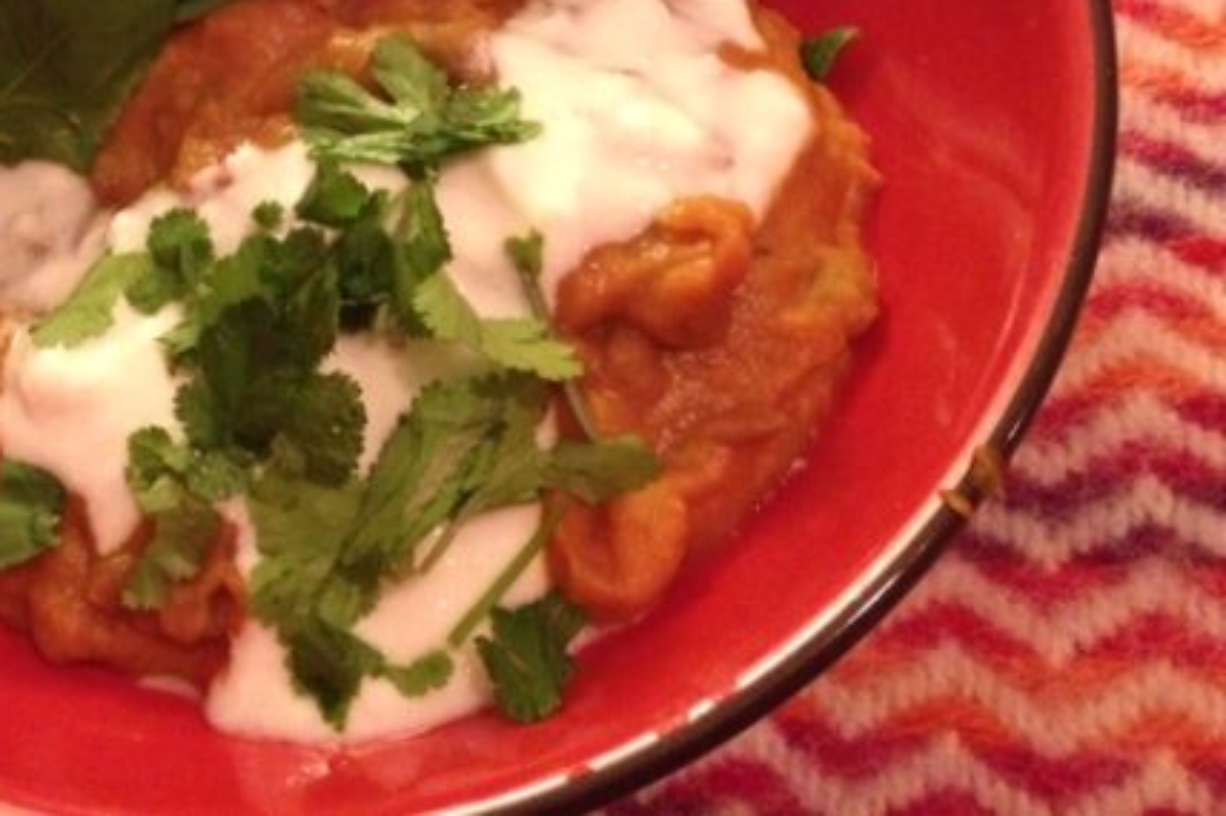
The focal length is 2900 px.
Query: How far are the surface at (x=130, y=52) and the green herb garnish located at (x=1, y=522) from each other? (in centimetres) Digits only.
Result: 6.9
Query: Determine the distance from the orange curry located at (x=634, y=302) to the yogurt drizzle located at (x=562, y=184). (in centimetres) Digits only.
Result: 1.8
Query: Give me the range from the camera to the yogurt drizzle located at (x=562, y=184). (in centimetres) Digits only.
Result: 38.0
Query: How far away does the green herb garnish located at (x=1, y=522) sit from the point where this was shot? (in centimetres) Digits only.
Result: 37.8
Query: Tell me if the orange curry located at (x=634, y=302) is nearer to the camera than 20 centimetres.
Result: no
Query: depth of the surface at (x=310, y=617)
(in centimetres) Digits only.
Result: 36.1
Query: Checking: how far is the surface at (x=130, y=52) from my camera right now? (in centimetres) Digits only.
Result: 40.3
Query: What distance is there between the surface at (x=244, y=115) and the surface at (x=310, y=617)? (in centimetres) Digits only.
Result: 7.4
